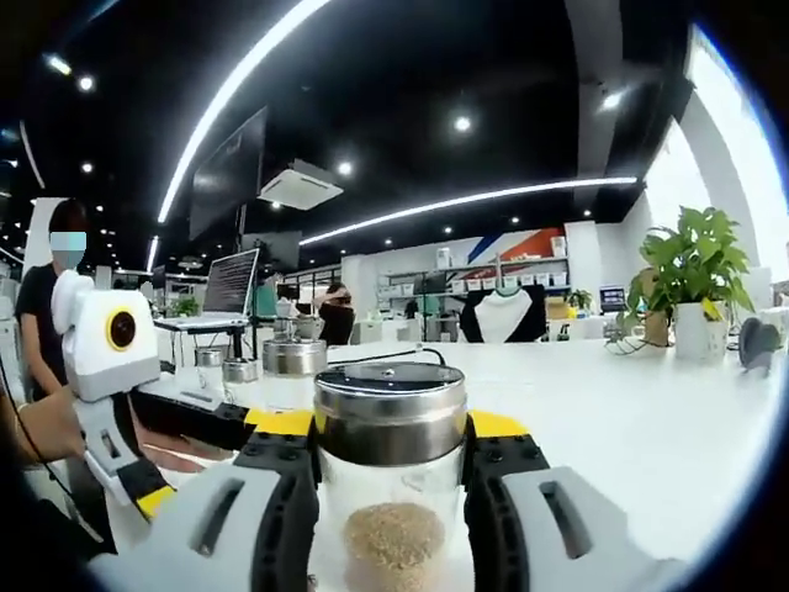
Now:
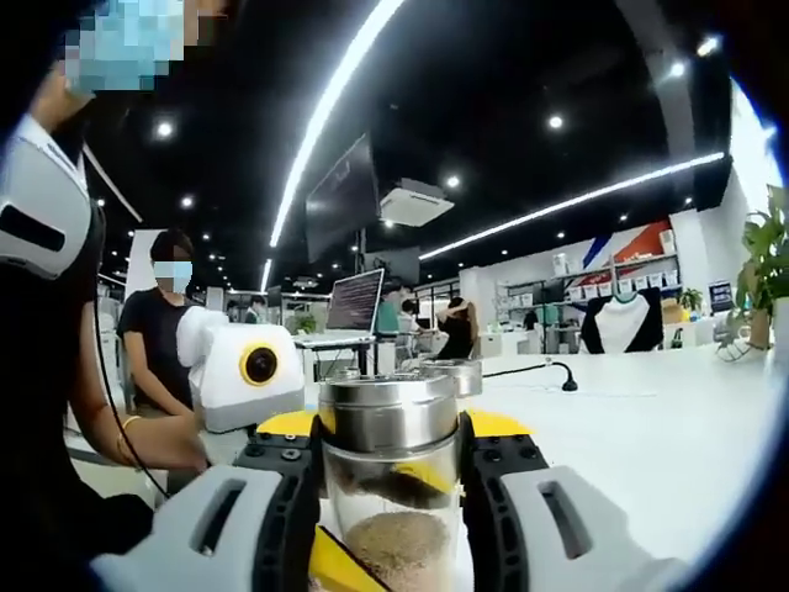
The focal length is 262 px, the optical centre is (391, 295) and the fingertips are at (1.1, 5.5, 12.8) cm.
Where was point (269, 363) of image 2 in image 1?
[129, 327]
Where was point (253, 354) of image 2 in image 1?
[116, 318]
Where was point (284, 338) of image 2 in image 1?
[142, 304]
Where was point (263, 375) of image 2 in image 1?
[124, 340]
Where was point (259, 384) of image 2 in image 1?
[122, 349]
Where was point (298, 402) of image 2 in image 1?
[156, 369]
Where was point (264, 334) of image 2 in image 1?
[125, 299]
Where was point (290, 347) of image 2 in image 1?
[148, 313]
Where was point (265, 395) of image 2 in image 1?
[128, 360]
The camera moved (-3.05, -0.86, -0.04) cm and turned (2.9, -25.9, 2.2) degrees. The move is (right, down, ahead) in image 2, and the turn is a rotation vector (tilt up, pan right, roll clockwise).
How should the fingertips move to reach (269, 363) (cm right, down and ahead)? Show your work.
Match in image 1: (129, 327)
Lens distortion: too large to triangulate
Depth ~ 14.1 cm
Right of the camera ~ -7.4 cm
Down from the camera ~ 4.1 cm
From the fingertips = (right, down, depth) - fingertips = (-7.4, 4.1, 14.1) - (1.1, 5.5, 12.8) = (-8.5, -1.4, 1.3) cm
Between the fingers? no
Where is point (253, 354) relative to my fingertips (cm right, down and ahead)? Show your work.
Match in image 1: (116, 318)
Lens distortion: too large to triangulate
Depth ~ 13.3 cm
Right of the camera ~ -8.0 cm
Down from the camera ~ 3.4 cm
From the fingertips = (right, down, depth) - fingertips = (-8.0, 3.4, 13.3) - (1.1, 5.5, 12.8) = (-9.1, -2.1, 0.5) cm
Between the fingers? no
